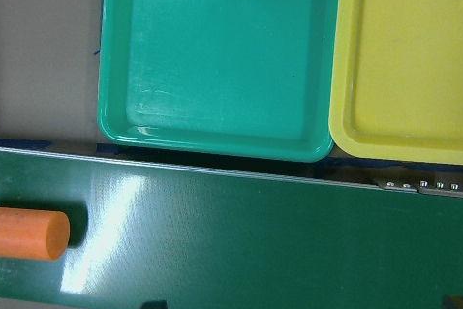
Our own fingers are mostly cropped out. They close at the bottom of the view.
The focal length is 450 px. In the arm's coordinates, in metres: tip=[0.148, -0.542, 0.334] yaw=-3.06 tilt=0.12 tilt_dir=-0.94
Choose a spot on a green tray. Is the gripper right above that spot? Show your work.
Green tray: at (220, 11)
Where the gripper would land: (299, 203)
Error right in the picture ≈ -0.080 m
Error up in the picture ≈ 0.200 m
Picture right, in the arm's axes = (cos(yaw), sin(yaw)) = (cos(-3.06), sin(-3.06)) = (-0.997, -0.082)
Picture up, in the arm's axes = (-sin(yaw), cos(yaw)) = (0.082, -0.997)
Move = error right × picture right + error up × picture up = -0.080 × (-0.997, -0.082) + 0.200 × (0.082, -0.997) = (0.096, -0.193) m
New position = tip + move = (0.148, -0.542) + (0.096, -0.193) = (0.244, -0.735) m
Distance to move = √(0.096² + (-0.193)²) = 0.216 m
Lined up (within 0.02 m)? 0.216 ≥ 0.02, so no
